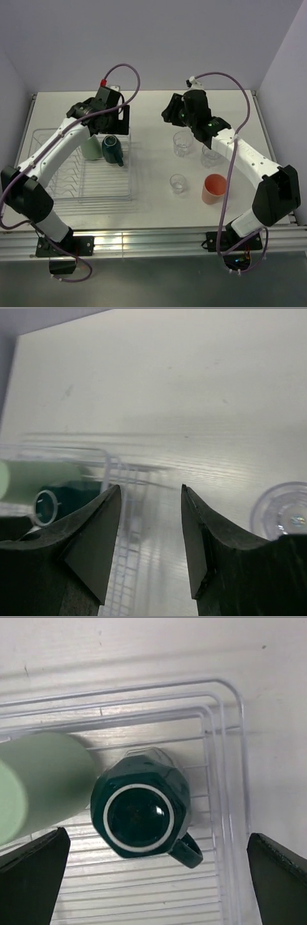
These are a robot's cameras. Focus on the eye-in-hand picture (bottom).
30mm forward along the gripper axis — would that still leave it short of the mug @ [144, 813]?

Yes.

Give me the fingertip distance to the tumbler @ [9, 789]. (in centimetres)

From the fingertips, the distance to the tumbler @ [9, 789] comes to 10.0cm.

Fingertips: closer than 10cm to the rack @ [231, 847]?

No.

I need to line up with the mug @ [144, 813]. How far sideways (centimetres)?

Measured left/right from the fingertips, the mug @ [144, 813] sits 1.1cm to the left.

